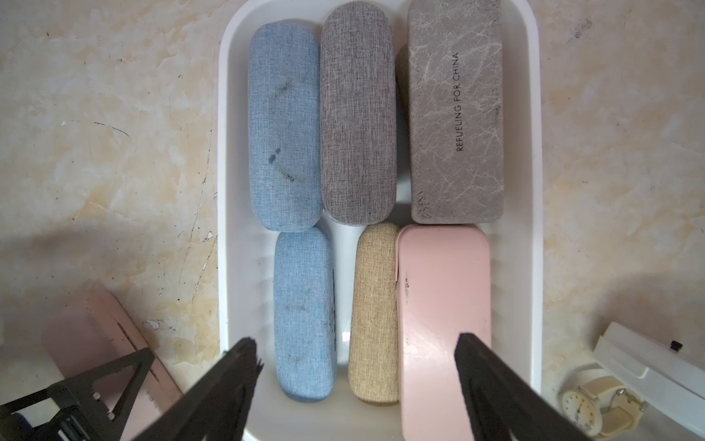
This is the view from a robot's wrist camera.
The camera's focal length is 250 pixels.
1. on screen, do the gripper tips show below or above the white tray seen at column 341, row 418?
above
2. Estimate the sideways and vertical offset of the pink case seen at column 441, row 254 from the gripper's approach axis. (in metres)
0.070 m right; 0.026 m down
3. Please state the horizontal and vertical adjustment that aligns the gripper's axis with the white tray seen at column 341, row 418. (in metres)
0.011 m left; 0.165 m down
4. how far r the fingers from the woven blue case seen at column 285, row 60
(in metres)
0.216 m
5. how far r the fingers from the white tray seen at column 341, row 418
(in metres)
0.176 m
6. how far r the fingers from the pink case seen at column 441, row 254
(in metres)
0.129 m
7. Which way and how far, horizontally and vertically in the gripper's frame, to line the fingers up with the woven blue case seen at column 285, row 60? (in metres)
0.059 m left; 0.106 m up
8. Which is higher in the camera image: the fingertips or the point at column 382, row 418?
the fingertips
